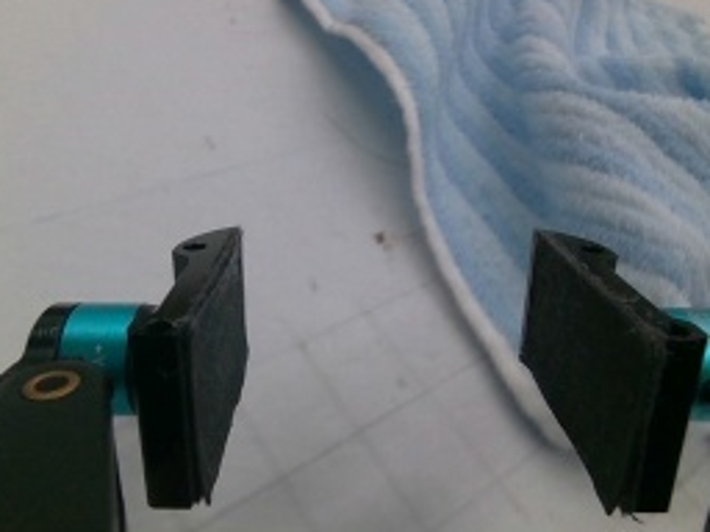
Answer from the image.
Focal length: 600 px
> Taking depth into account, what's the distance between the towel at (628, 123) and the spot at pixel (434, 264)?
88 millimeters
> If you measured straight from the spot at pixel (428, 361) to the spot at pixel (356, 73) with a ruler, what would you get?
121 millimeters
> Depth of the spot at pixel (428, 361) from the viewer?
143 millimeters
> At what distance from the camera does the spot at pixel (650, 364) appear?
75 millimeters
